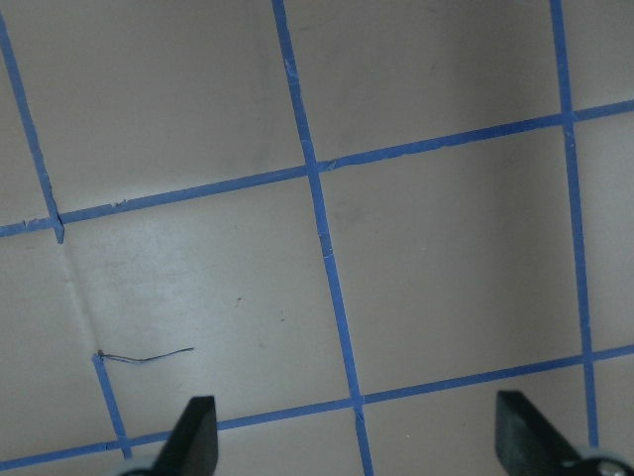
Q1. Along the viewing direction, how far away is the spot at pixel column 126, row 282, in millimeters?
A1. 447 millimeters or so.

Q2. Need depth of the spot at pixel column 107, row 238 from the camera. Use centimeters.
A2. Roughly 43.9 centimeters.

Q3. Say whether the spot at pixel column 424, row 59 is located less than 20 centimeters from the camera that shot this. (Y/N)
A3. N

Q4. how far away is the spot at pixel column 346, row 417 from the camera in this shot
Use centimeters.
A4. Approximately 47.8 centimeters.

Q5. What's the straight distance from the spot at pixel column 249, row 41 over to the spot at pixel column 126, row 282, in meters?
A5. Around 0.253 meters.

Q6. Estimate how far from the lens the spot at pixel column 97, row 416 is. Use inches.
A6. Its depth is about 18.7 inches.

